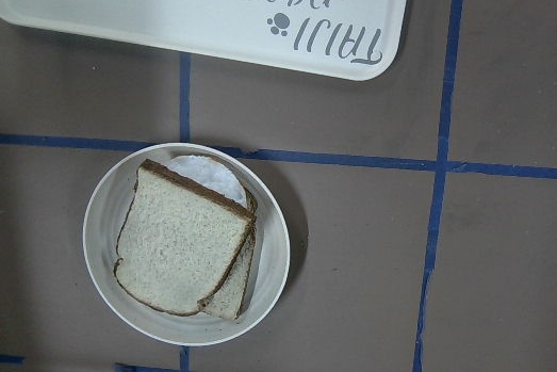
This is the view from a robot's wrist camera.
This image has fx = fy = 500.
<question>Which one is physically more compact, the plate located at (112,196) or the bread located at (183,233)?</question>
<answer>bread</answer>
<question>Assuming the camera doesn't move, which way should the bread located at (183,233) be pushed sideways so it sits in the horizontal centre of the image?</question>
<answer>right</answer>
